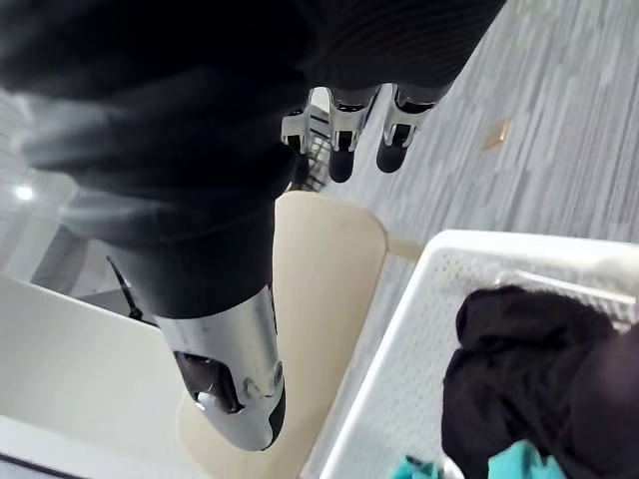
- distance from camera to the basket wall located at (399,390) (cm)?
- About 32.7 cm.
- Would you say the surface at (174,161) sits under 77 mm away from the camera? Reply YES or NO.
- YES.
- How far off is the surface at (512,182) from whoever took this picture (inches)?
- About 39.4 in.
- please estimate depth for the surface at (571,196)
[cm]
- About 77.7 cm.
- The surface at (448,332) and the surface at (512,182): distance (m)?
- About 0.908 m.
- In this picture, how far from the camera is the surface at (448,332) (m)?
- About 0.324 m.
